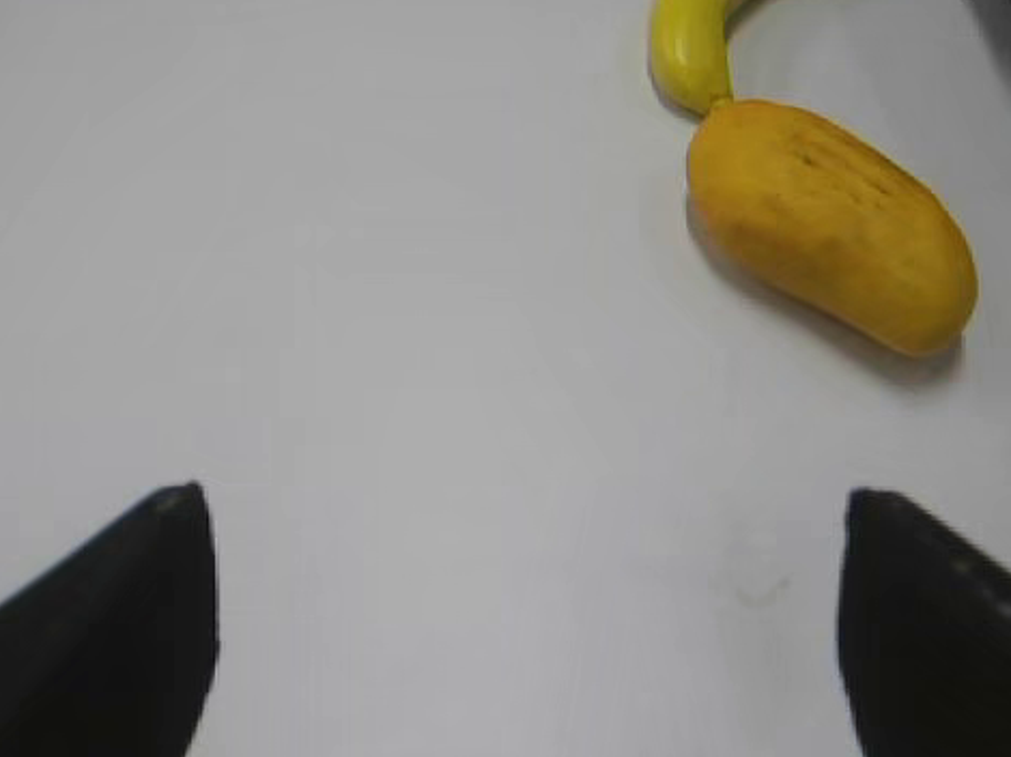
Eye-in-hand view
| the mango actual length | 10.9 centimetres |
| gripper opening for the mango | 5.8 centimetres |
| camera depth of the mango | 35.3 centimetres |
